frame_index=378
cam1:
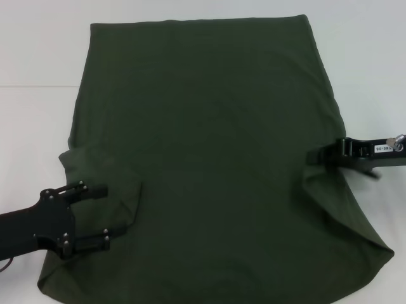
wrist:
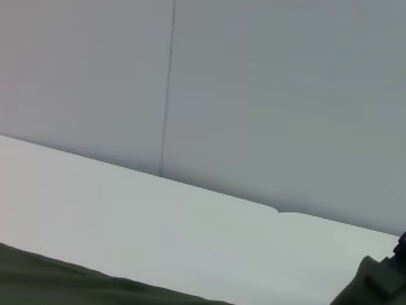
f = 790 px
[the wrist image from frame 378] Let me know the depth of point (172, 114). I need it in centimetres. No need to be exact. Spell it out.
One hundred seven centimetres
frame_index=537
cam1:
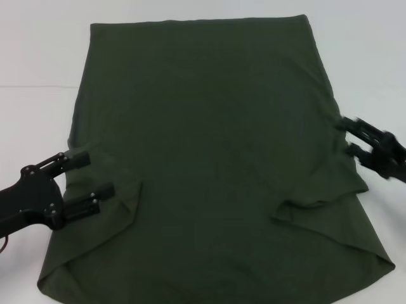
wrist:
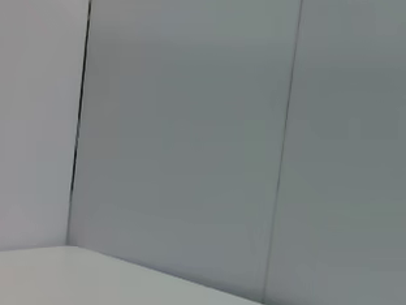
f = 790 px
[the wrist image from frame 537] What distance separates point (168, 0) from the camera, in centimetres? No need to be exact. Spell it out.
One hundred nineteen centimetres
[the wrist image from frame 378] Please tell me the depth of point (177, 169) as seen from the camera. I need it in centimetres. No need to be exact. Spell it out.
One hundred eight centimetres
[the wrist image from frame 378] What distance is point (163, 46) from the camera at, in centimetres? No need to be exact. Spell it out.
One hundred six centimetres
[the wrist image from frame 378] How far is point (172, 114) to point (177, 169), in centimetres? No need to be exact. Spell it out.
Eight centimetres
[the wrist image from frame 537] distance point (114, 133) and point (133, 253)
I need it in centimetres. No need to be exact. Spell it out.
Nineteen centimetres
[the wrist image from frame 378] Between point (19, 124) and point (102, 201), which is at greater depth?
Point (19, 124)
